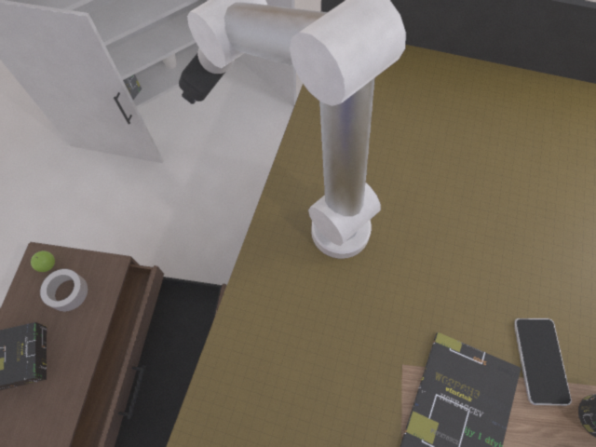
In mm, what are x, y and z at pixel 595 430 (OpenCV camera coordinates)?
(504, 351, 764)

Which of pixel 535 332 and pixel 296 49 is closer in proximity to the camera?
pixel 296 49

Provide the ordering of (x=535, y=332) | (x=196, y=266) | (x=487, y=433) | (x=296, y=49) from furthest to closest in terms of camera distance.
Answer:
(x=196, y=266) > (x=535, y=332) > (x=487, y=433) > (x=296, y=49)

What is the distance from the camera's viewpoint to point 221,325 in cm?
87.6

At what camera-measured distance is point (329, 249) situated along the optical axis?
0.905m

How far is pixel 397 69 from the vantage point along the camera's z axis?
1.145 meters

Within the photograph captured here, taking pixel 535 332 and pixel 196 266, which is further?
pixel 196 266

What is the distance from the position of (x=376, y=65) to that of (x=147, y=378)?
3.894 ft

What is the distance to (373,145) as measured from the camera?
1048 millimetres

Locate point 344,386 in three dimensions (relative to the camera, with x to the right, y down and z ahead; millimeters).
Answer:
(85, 298, 828)

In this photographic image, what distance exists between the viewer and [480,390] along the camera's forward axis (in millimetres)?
811

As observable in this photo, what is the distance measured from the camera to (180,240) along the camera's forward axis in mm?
1836

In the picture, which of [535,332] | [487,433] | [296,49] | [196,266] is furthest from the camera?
[196,266]

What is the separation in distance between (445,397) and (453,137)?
579 mm

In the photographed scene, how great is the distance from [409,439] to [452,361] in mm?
158

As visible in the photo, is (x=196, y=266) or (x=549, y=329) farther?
(x=196, y=266)

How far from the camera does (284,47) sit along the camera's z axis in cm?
57.7

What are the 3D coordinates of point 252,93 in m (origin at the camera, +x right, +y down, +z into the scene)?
(-0.216, -0.620, 2.153)

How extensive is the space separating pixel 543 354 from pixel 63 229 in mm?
1766

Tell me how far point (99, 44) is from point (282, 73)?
81.9cm

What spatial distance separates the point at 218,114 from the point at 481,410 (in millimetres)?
1702

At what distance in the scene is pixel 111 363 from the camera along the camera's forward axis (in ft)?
4.227

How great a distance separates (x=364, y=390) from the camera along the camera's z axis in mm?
824
